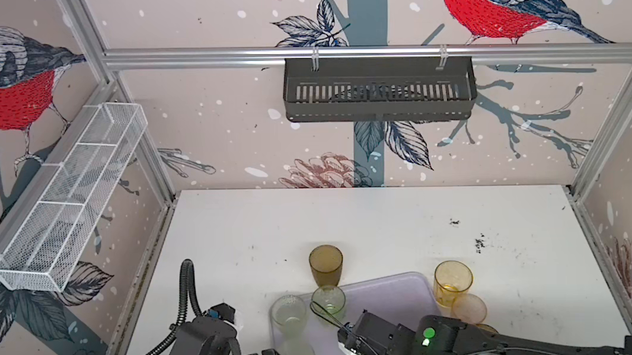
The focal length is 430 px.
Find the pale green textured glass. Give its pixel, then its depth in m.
(290, 312), 0.930 m
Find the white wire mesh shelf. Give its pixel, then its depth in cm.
(53, 236), 73.6 cm
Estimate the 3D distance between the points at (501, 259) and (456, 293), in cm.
22.3
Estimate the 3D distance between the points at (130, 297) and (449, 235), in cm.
82.8
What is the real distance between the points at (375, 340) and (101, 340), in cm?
70.0
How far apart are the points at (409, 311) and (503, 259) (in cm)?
29.0
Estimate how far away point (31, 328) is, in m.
0.759
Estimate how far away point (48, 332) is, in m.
0.805
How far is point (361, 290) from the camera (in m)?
1.013
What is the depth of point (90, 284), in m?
0.928
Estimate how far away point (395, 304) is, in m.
0.984
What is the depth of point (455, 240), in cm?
112.3
